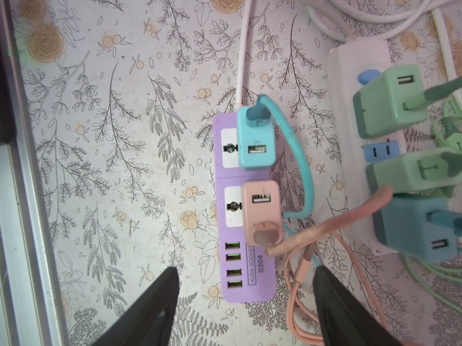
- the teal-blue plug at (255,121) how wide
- 2.5 centimeters.
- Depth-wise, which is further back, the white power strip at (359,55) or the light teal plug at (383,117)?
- The white power strip.
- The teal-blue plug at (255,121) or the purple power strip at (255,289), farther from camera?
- The purple power strip.
